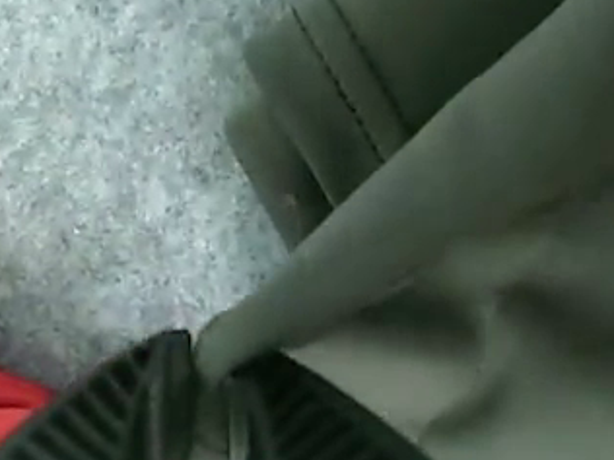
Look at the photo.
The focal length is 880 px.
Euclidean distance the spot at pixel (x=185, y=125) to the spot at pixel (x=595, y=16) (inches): 3
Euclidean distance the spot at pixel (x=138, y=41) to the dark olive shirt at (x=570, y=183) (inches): 3
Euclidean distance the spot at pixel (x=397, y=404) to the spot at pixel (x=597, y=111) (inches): 2
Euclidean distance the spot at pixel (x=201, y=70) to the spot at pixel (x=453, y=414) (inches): 3
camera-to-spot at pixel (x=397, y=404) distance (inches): 6
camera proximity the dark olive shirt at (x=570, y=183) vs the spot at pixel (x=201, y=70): dark olive shirt at (x=570, y=183)
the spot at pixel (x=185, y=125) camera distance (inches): 7
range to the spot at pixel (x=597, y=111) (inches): 5
